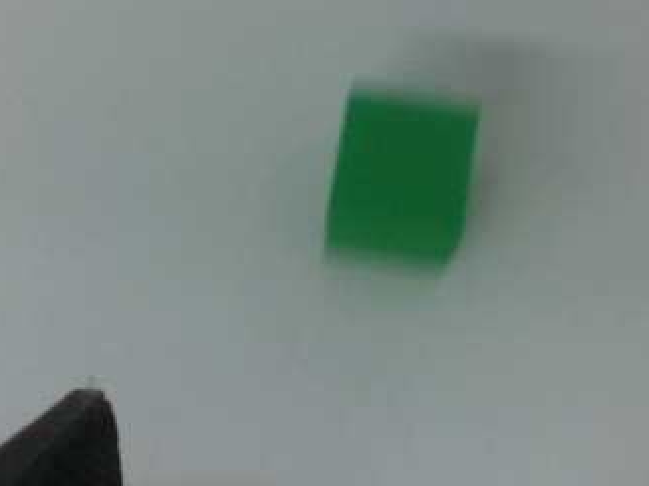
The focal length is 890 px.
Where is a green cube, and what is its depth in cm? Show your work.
Pixel: (407, 143)
Edges: (392, 253), (414, 94)
Span in pixels = √((414 − 392)² + (253 − 94)²) = 161 px
True span ≈ 6.2 cm
Depth = focal length × true span ÷ span in pixels = 890 × 6.2 ÷ 161 = 34.3 cm
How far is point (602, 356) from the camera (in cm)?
35.9
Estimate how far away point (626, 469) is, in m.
0.35
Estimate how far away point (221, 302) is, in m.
0.35
